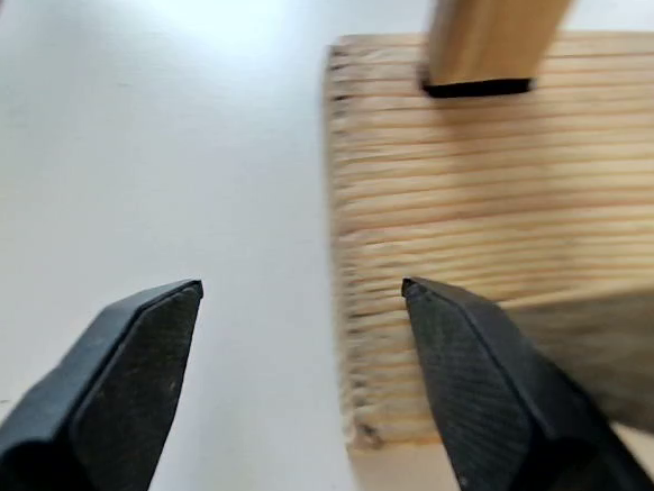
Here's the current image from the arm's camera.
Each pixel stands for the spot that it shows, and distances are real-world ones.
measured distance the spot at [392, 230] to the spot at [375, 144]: 0.039 m
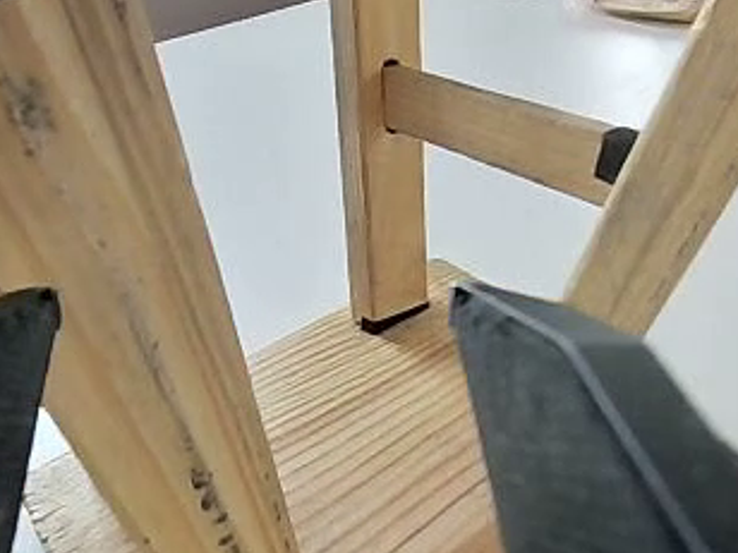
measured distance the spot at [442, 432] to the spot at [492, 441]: 0.175 m
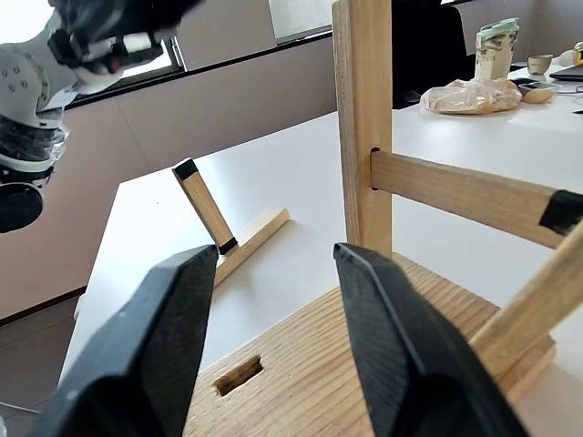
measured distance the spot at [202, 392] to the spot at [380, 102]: 0.233 m
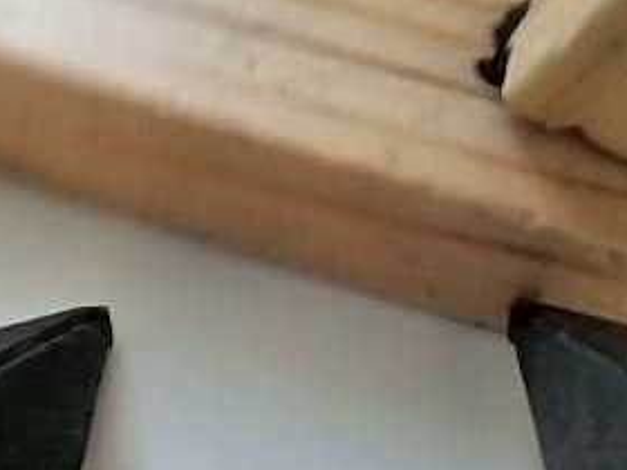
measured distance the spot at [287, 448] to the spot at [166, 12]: 0.061 m
